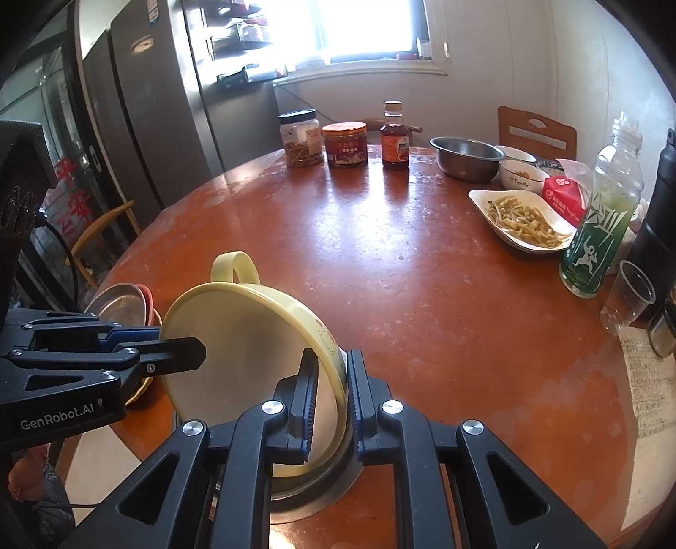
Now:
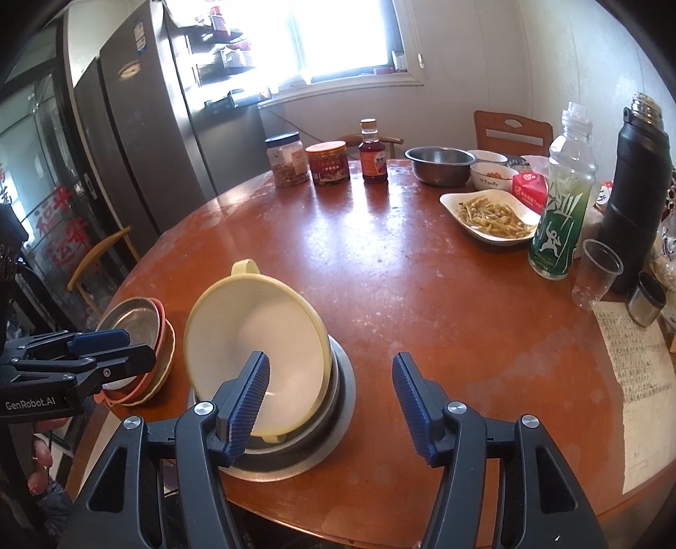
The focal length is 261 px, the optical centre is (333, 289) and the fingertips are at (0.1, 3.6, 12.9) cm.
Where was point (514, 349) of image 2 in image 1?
[542, 374]
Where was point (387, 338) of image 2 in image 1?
[407, 352]
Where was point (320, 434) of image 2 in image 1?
[338, 469]
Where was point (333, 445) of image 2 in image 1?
[350, 482]
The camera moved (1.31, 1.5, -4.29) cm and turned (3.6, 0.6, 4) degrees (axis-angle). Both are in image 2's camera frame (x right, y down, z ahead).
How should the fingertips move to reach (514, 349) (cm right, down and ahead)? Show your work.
Same point in image 1: (542, 374)
Lens distortion: too large to triangulate
Depth ≈ 21.5 cm
Right of the camera ≈ 18.5 cm
Down from the camera ≈ 6.2 cm
Offset = (right, down, depth) - fingertips = (18.5, 6.2, 21.5) - (0.1, 3.6, 12.9) = (18.4, 2.6, 8.6) cm
Is that point where the fingertips would close? no
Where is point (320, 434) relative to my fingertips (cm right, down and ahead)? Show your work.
Same point in image 1: (338, 469)
Lens distortion: too large to triangulate
Depth ≈ 15.3 cm
Right of the camera ≈ -0.8 cm
Down from the camera ≈ 9.6 cm
Offset = (right, down, depth) - fingertips = (-0.8, 9.6, 15.3) - (0.1, 3.6, 12.9) = (-0.9, 6.0, 2.4) cm
Is that point where the fingertips would close? no
